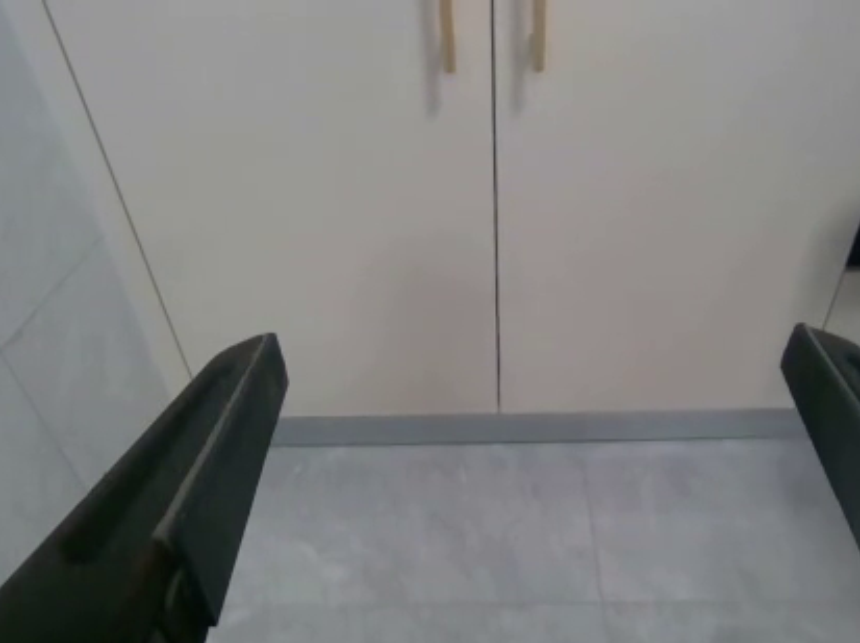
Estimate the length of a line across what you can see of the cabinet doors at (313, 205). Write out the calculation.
True size ≈ 40.6 cm
Opposite edges: (126, 208), (494, 204)
Size in the image = √((494 − 126)² + (208 − 204)²) = 368 px
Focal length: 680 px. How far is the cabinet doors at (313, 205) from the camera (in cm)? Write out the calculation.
Distance = focal length × true size / size in the image = 680 × 40.6 / 368 = 75.0 cm
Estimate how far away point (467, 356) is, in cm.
89.6
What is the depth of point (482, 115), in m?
0.684
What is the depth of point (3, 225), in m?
0.604
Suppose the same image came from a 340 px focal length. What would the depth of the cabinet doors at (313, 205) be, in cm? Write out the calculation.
Distance = focal length × true size / size in the image = 340 × 40.6 / 368 = 37.5 cm
